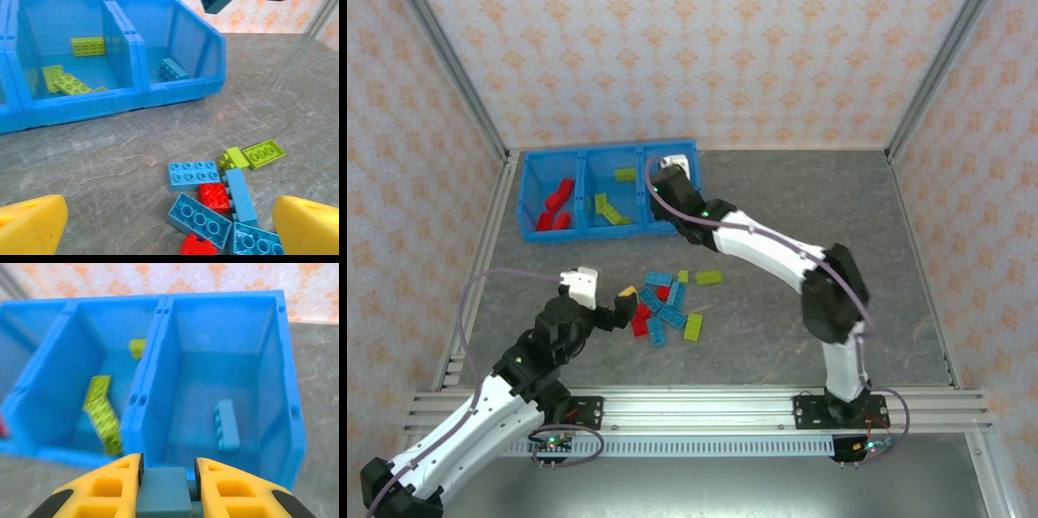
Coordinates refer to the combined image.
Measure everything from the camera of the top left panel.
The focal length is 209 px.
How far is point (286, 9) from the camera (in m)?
0.697
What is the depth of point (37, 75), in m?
0.329
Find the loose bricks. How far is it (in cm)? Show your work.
Pixel: (212, 196)
Edges: (198, 199), (229, 197)
Apparent size = √((229 − 198)² + (199 − 197)²) = 31 px
Actual size ≈ 3.6 cm
Distance from the camera = focal length × actual size / apparent size = 209 × 3.6 / 31 = 24.3 cm
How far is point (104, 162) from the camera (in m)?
0.279
